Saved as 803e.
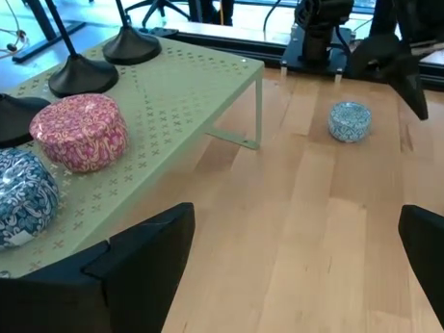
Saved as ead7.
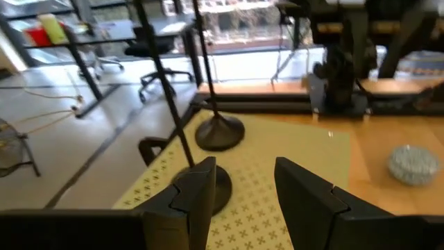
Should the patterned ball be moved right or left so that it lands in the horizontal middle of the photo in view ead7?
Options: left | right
left
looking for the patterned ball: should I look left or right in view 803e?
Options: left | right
left
